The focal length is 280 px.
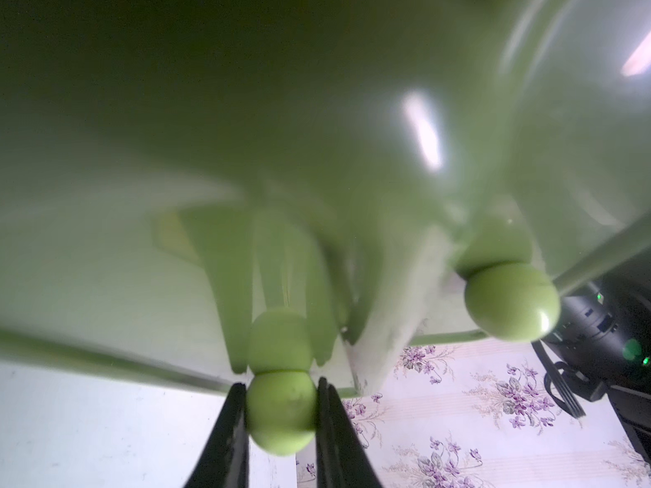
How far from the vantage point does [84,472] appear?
125mm

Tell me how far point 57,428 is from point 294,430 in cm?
12.2

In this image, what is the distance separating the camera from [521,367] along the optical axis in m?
0.69

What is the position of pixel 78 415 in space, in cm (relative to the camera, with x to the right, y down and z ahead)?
(-12.3, 8.0, 12.6)

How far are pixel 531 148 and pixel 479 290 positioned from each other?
5.2 centimetres

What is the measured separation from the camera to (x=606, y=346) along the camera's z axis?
22.7cm

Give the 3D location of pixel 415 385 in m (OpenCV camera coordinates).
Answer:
(0.204, 0.306, 0.681)

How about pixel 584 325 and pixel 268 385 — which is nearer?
pixel 268 385

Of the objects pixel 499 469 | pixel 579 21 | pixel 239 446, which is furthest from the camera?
pixel 499 469

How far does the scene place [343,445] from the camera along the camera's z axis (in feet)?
0.23

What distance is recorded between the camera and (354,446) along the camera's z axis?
0.230ft

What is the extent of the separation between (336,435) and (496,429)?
0.74m

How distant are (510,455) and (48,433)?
77.9cm

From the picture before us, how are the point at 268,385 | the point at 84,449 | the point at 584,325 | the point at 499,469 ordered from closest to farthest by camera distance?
the point at 268,385 < the point at 84,449 < the point at 584,325 < the point at 499,469

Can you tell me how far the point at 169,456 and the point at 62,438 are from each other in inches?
3.60

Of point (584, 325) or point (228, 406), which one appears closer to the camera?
point (228, 406)

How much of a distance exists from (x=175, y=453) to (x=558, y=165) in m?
0.26

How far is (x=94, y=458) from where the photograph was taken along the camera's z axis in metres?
0.13

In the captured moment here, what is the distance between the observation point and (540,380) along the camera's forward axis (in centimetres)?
68.0

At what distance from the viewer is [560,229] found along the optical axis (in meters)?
0.07

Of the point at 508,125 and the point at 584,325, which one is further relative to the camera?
the point at 584,325

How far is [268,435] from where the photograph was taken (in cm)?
8.0

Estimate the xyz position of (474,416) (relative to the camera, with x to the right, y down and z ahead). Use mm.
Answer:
(317, 350, 652)
